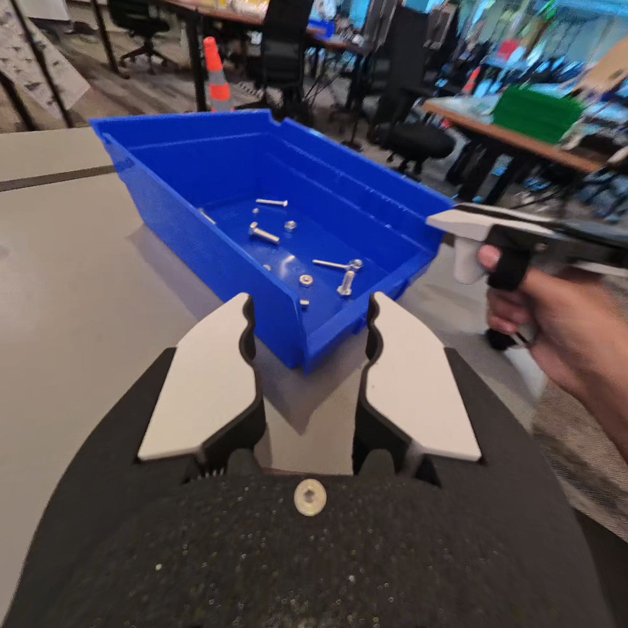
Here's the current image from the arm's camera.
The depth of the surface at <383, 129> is 171 cm.
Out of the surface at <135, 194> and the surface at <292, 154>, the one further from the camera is the surface at <292, 154>.
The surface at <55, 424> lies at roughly 17 cm from the camera.
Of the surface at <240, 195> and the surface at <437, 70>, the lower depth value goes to the surface at <240, 195>.
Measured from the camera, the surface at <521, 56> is 425 cm away.
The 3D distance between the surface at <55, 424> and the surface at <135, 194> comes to 21 cm.
